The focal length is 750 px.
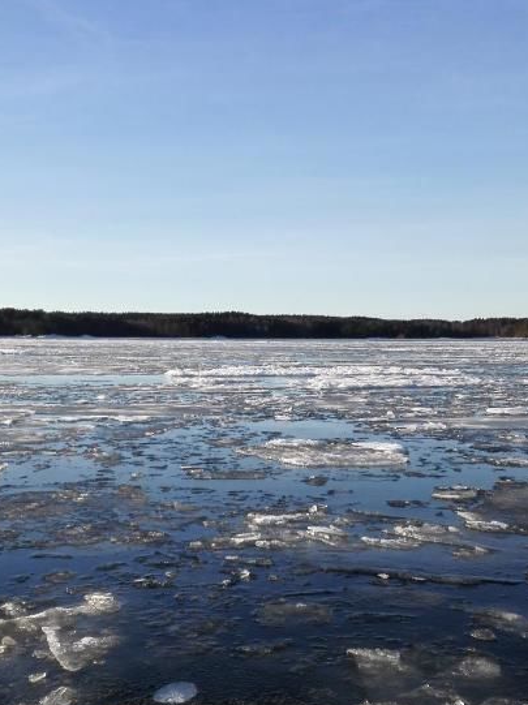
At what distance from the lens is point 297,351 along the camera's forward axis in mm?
48790

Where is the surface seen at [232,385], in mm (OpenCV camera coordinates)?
(-888, 954, 21332)

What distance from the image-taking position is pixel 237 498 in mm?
7335

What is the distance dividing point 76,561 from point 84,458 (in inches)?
165

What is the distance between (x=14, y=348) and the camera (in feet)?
163

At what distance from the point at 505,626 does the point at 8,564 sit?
339 centimetres

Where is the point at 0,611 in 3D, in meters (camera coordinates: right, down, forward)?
(-1.57, 1.55, 4.36)

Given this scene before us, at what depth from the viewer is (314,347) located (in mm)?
57110

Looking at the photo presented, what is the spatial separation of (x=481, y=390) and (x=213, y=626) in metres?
16.8

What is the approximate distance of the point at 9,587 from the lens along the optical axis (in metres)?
4.81

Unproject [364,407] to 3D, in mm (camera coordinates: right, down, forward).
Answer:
(2122, 1179, 15878)

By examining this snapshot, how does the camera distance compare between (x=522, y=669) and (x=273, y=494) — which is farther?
(x=273, y=494)

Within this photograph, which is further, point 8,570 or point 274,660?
point 8,570

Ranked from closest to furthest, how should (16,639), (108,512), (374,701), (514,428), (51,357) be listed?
(374,701) < (16,639) < (108,512) < (514,428) < (51,357)

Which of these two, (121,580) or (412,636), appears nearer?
(412,636)

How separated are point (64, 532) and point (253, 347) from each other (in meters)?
50.3

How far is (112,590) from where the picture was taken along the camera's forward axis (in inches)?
186

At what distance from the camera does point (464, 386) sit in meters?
21.2

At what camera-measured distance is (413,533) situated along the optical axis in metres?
6.03

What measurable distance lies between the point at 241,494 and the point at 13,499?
222 centimetres

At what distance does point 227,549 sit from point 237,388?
14491 millimetres

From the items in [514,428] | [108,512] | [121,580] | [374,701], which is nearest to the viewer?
[374,701]

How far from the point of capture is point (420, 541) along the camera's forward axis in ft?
19.1
